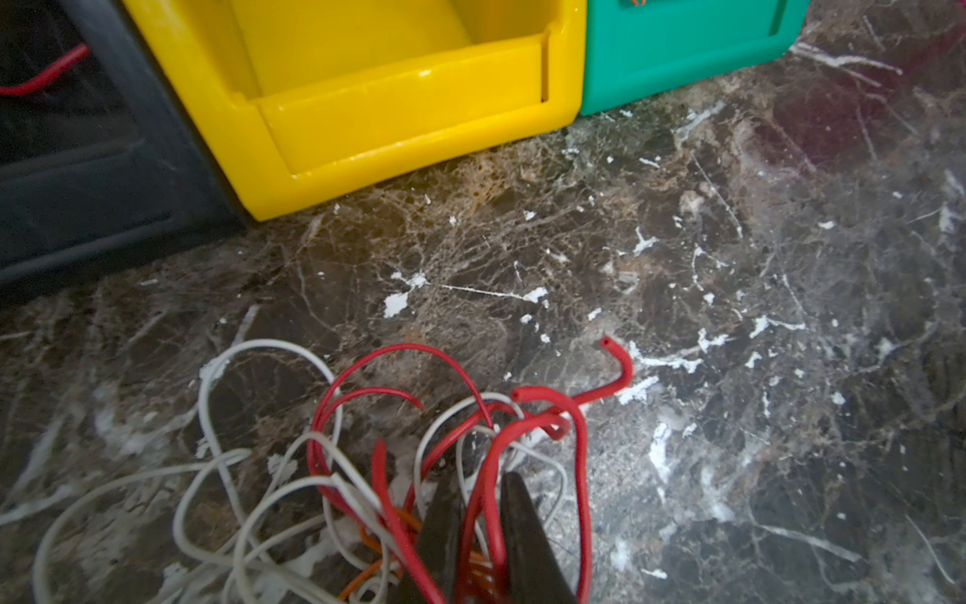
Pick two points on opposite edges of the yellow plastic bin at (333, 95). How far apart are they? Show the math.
Physical size ≈ 11.8 cm
Edge pixels: (187, 109), (578, 109)
Apparent size = 578 - 187 = 391 px
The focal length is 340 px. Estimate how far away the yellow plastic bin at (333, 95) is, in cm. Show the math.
Distance = focal length × physical size / apparent size = 340 × 11.8 / 391 = 10.3 cm
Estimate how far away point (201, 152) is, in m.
0.09
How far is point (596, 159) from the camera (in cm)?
16.1
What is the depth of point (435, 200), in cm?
14.3
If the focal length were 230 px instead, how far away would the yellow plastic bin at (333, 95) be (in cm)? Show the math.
Distance = focal length × physical size / apparent size = 230 × 11.8 / 391 = 6.9 cm
